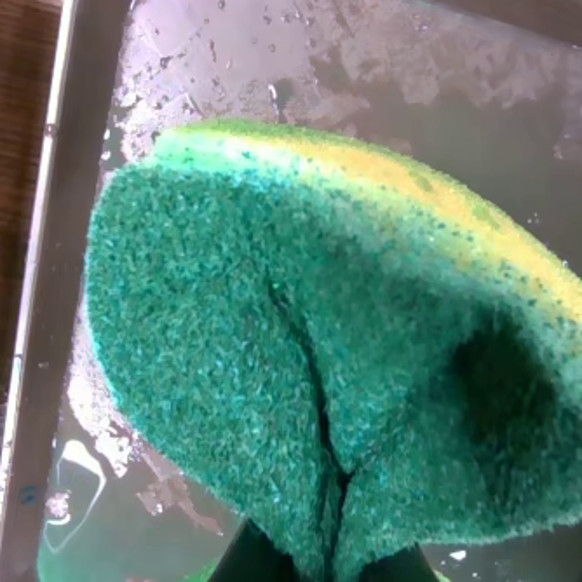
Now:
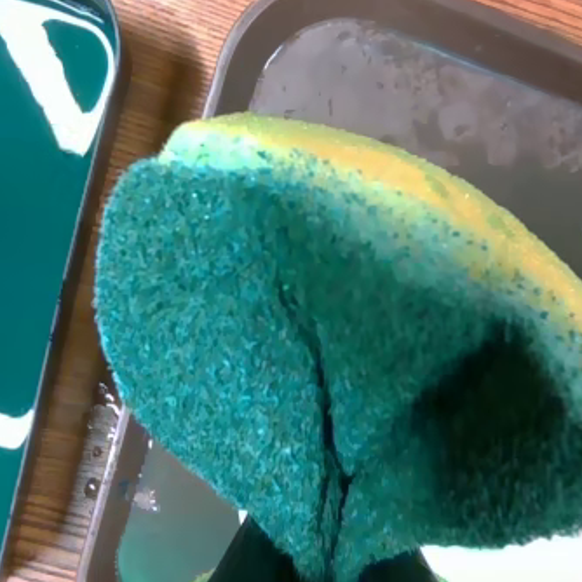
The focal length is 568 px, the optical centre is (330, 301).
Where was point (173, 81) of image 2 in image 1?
[28, 32]
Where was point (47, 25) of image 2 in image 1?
out of view
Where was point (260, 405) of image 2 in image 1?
moved
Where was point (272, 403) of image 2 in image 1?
moved
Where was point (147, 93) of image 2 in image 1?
[1, 48]
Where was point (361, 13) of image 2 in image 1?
out of view
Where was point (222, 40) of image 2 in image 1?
out of view
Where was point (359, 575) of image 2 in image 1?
on the gripper
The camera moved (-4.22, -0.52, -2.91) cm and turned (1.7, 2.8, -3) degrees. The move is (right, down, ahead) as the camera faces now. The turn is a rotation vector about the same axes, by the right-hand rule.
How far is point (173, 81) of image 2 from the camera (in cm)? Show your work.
Match in image 1: (28, 32)
Lens distortion: small
Corrected for the turn = (28, 32) rotated by (-1.7, -2.8, 3) degrees = (10, 29)
Parallax in x = 10 - 173 = -163 px
Pixels from centre = 10 - 330 = -320 px
Depth = (focal length * move right - pixels from centre * move ahead) / parallax = (568 * (-4.22) - (-320) * (-2.91)) / (-163) = (-2396.96 - 931.2) / (-163) = -3328.16 / (-163) = 20.4 cm
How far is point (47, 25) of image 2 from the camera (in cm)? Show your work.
Match in image 1: out of view, so can't triangulate
Estimated depth ≈ 19.5 cm
